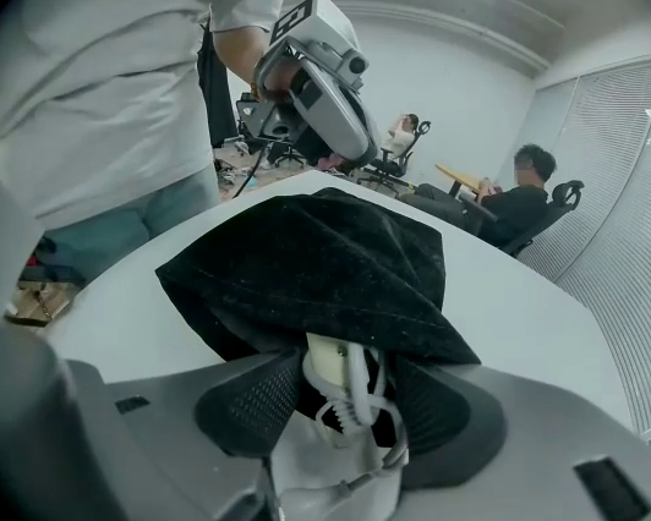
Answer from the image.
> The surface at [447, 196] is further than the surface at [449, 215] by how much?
~28.3 cm.
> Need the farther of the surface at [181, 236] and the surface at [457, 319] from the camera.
The surface at [181, 236].
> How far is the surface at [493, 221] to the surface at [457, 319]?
~93.2 cm.
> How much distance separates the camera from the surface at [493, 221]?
~72.7 cm.
